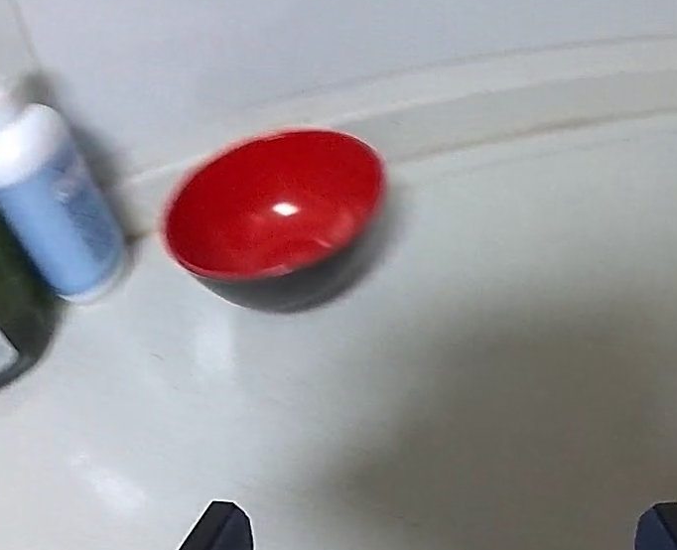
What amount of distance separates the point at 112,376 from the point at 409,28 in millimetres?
283

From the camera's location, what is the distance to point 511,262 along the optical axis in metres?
0.34

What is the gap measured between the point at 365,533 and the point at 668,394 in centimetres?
16.3

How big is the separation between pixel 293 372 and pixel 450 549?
0.12 m

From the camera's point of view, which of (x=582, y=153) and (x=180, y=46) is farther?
(x=582, y=153)

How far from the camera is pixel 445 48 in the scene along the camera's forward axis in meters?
0.39

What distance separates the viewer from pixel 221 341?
344 mm

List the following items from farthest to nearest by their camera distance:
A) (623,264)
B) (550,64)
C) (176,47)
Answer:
(550,64) > (176,47) > (623,264)

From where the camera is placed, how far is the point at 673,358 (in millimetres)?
279

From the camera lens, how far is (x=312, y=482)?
272mm

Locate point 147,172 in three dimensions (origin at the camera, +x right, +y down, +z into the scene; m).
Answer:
(-0.133, -0.072, 0.406)

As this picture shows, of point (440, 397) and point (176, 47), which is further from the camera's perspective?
point (176, 47)

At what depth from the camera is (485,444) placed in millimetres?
269

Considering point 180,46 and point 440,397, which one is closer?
point 440,397

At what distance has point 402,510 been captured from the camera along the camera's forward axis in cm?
25.4

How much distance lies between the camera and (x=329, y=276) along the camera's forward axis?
30.6cm

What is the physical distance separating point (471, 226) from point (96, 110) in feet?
0.84

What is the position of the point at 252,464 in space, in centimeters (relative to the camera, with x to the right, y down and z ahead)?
(-4.3, 9.0, 28.4)

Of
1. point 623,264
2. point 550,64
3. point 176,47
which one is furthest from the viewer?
point 550,64

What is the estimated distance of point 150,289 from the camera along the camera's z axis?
1.269 ft

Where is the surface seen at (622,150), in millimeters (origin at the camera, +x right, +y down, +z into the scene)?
(203, -96, 406)

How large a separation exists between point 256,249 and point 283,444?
0.12m

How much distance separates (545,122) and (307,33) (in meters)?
0.19
